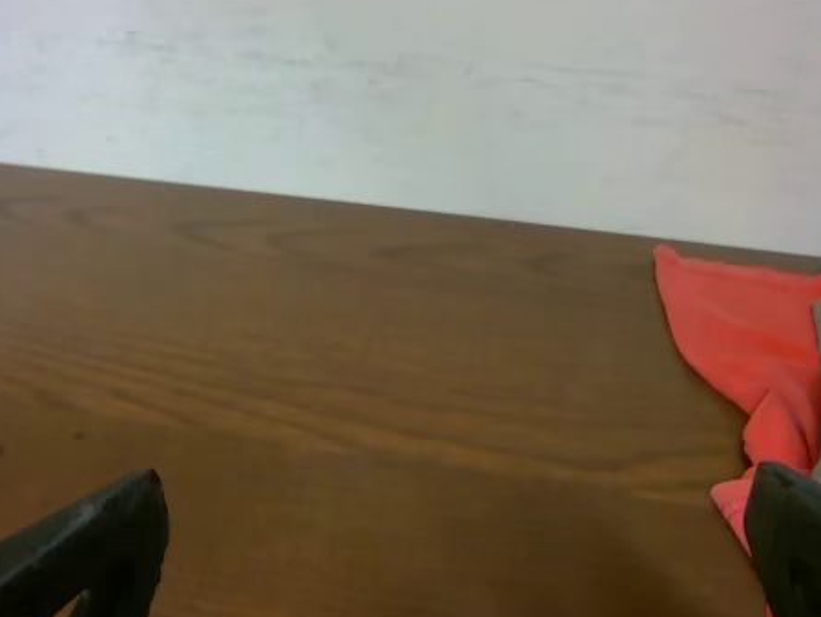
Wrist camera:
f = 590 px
The red garment at (748, 338) sits on which side of the fingers, left or right?
right
